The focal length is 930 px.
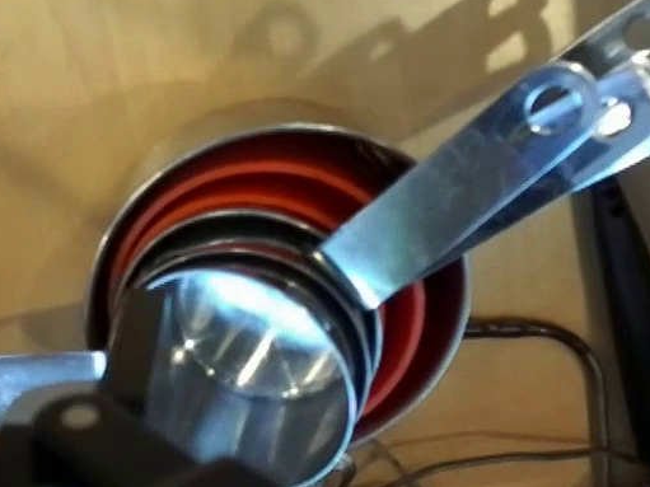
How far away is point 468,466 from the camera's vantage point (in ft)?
0.953

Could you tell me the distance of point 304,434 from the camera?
18.7 cm

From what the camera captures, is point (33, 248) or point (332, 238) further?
point (33, 248)

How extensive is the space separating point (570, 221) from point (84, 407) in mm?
190

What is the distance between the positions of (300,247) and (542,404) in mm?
134

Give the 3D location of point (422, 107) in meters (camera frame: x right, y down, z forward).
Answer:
(0.026, -0.037, 0.256)

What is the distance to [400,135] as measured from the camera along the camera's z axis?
0.843ft

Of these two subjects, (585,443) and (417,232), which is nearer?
(417,232)

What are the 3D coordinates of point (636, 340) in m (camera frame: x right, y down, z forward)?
(0.088, 0.028, 0.277)

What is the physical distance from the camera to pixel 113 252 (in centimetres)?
20.3

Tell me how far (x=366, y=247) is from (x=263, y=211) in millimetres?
23

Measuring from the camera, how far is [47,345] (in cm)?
25.5

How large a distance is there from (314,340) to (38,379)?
6.4 cm

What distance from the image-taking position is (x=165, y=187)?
0.200 meters

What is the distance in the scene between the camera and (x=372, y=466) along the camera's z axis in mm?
285

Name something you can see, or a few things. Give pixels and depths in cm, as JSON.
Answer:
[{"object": "cups", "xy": [267, 324], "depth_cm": 18.1}]

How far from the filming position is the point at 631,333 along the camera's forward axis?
277 mm

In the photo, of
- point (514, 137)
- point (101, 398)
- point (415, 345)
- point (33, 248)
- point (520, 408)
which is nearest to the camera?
point (101, 398)
